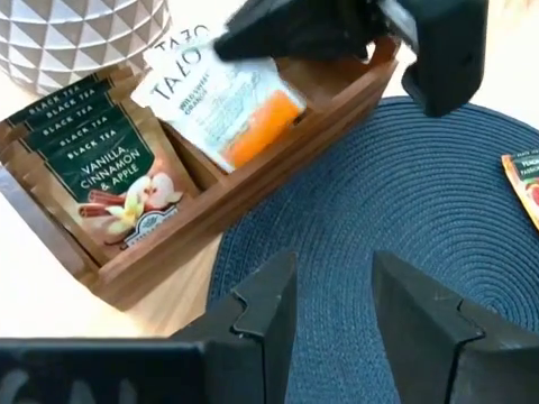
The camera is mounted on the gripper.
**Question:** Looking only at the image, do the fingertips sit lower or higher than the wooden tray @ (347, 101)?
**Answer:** Lower.

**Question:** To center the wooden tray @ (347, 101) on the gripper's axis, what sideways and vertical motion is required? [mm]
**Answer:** 15 millimetres to the right and 37 millimetres up.

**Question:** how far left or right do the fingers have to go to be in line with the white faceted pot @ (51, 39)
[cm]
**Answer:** 16 centimetres to the left.

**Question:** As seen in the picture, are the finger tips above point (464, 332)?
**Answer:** Yes.

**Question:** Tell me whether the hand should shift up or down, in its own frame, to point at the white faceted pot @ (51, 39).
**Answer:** Up.

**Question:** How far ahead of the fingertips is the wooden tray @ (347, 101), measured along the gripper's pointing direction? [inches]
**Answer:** ~6 inches.

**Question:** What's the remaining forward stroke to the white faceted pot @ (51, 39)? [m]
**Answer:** ~0.13 metres.

